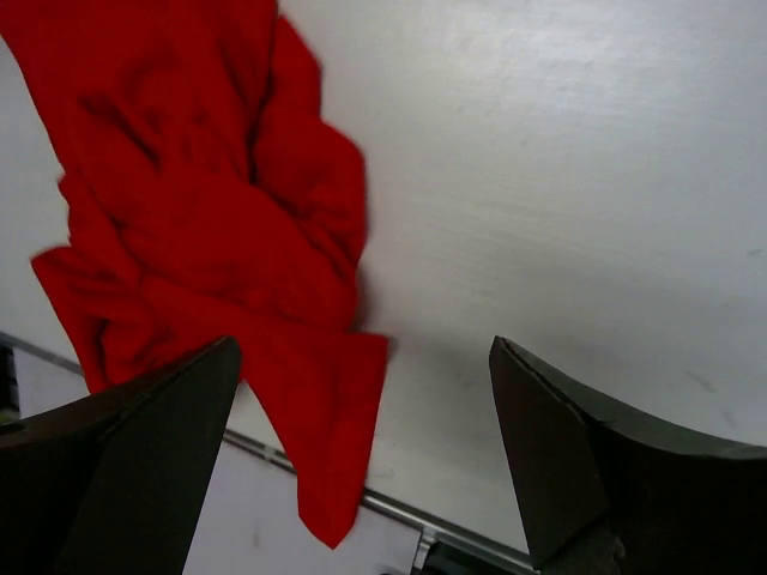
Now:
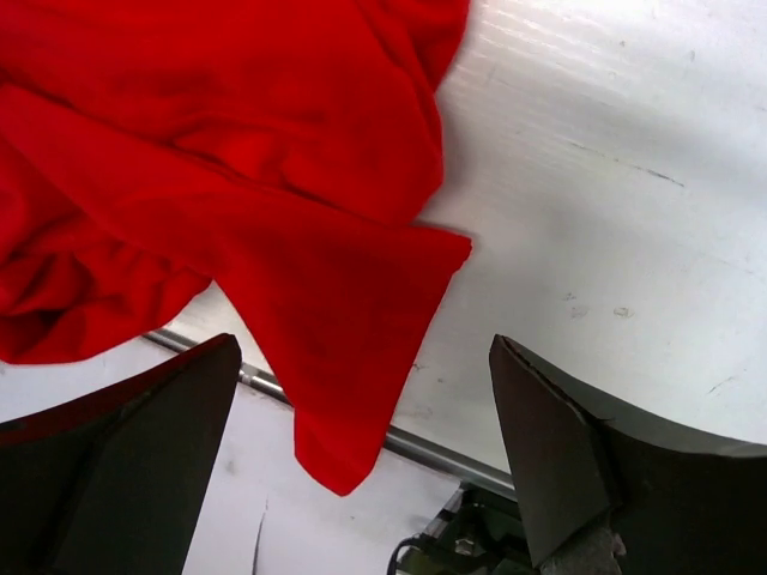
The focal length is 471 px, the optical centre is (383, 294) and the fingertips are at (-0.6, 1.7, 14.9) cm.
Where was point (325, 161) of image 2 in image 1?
[296, 299]
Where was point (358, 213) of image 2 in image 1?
[318, 326]
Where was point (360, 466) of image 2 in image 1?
[344, 517]
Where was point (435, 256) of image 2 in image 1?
[367, 350]
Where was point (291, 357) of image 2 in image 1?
[290, 426]
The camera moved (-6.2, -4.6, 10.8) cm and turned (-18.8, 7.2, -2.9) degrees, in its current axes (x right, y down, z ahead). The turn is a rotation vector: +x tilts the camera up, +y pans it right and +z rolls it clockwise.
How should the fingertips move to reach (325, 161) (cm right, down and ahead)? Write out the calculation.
Same point in image 1: (296, 299)
Lens distortion: small
With the camera's turn undone = (296, 299) rotated by (18.8, -7.2, 2.9) degrees = (230, 130)
Shift in x = 230 − 325 = -95 px
Pixels from centre = 230 − 383 = -153 px
Depth = (focal length × move right − pixels from centre × move ahead) / shift = (471 × (-6.2) − (-153) × 10.8) / (-95) = (-2920.2 − (-1652.4)) / (-95) = -1267.8 / (-95) = 13.3 cm
Right of the camera = (x − centre x) × depth / focal length = (325 − 383) × 13.3 / 471 = -1.6 cm
Down from the camera = (y − centre y) × depth / focal length = (161 − 294) × 13.3 / 471 = -3.8 cm
From the fingertips = (right, down, depth) − fingertips = (-1.6, -3.8, 13.3) − (-0.6, 1.7, 14.9) = (-1.0, -5.5, -1.6) cm
Is that point where the fingertips would close? no
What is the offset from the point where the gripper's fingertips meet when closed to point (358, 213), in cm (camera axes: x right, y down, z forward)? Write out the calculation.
Same point in image 1: (318, 326)
Lens distortion: small
With the camera's turn undone = (318, 326) rotated by (18.8, -7.2, 2.9) degrees = (255, 162)
Shift in x = 255 − 358 = -103 px
Pixels from centre = 255 − 383 = -128 px
Depth = (focal length × move right − pixels from centre × move ahead) / shift = (471 × (-6.2) − (-128) × 10.8) / (-103) = (-2920.2 − (-1382.4)) / (-103) = -1537.8 / (-103) = 14.9 cm
Right of the camera = (x − centre x) × depth / focal length = (358 − 383) × 14.9 / 471 = -0.8 cm
Down from the camera = (y − centre y) × depth / focal length = (213 − 294) × 14.9 / 471 = -2.6 cm
From the fingertips = (right, down, depth) − fingertips = (-0.8, -2.6, 14.9) − (-0.6, 1.7, 14.9) = (-0.2, -4.3, 0.0) cm
Is that point where the fingertips would close? no
